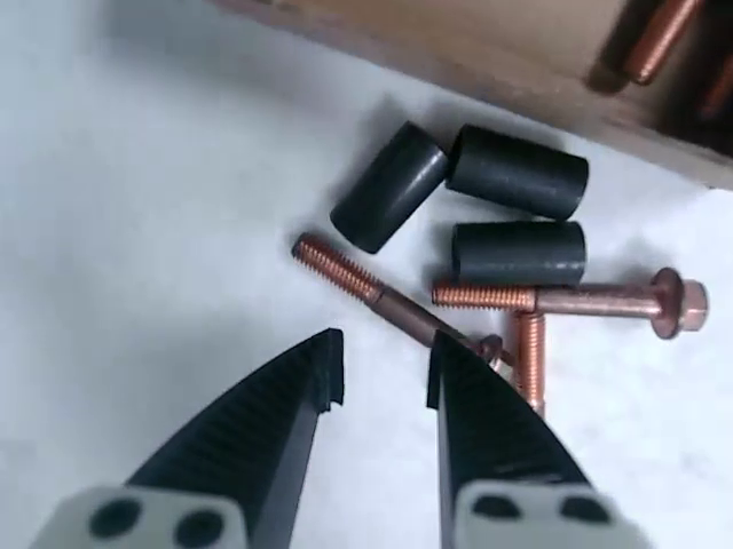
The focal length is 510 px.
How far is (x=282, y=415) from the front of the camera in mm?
100

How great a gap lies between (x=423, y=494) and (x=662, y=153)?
0.442 ft

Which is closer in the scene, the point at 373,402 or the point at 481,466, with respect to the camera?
the point at 481,466

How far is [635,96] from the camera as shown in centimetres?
13.7

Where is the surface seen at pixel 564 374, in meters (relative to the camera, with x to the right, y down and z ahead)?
(0.060, 0.032, 0.167)

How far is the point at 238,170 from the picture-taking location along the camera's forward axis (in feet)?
0.497

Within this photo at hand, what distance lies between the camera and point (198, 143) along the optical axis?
5.89 inches

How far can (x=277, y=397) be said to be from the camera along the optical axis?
0.107m

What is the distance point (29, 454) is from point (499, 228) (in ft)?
0.604

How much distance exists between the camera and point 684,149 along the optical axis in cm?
9.8

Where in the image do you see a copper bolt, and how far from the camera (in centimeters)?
[655, 34], 12.3 centimeters

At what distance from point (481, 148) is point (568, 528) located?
8.8 cm

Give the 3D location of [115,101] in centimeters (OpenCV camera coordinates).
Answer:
(-7.4, -4.9, 14.7)

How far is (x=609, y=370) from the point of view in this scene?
0.166 m

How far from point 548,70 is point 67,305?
16.2 cm

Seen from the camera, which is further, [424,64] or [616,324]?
[616,324]

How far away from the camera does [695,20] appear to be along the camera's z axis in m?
0.130

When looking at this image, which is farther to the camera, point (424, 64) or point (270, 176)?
point (270, 176)
